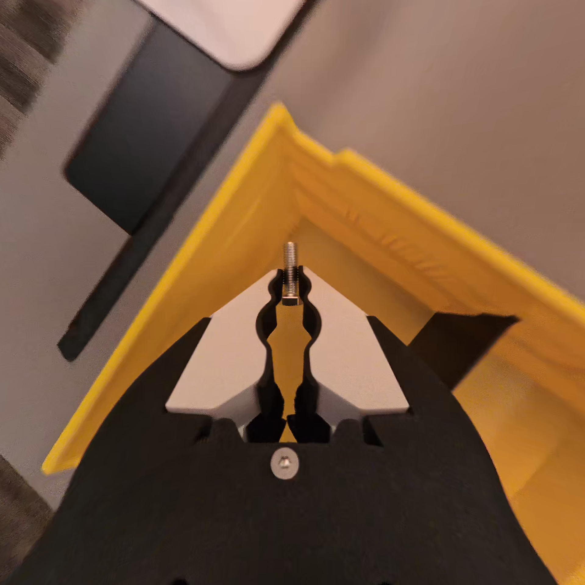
### the depth at the spot at (583, 168)?
About 17.6 centimetres

### From the camera, how far is the spot at (396, 200)?
About 10.0 centimetres

### Which is at less depth: the spot at (25, 36) or the spot at (512, 171)?
The spot at (512, 171)

### Is the spot at (70, 37) nearer to the camera than the spot at (183, 376), or the other way round?
The spot at (183, 376)

